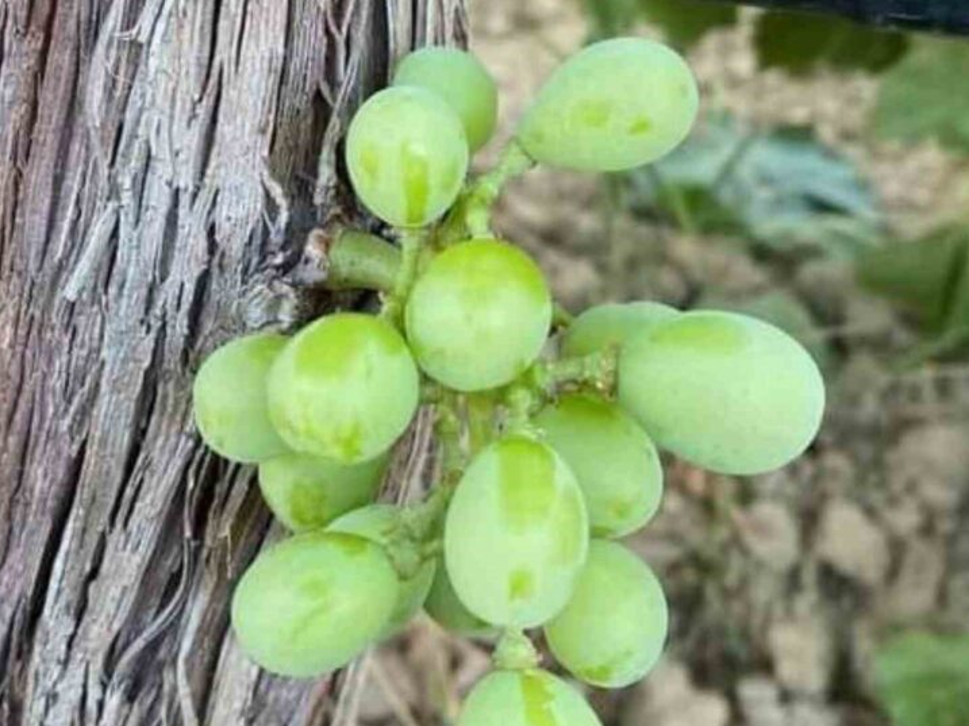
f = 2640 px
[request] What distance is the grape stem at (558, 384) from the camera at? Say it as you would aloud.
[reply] Thirty centimetres
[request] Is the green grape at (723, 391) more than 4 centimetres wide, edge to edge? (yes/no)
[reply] No
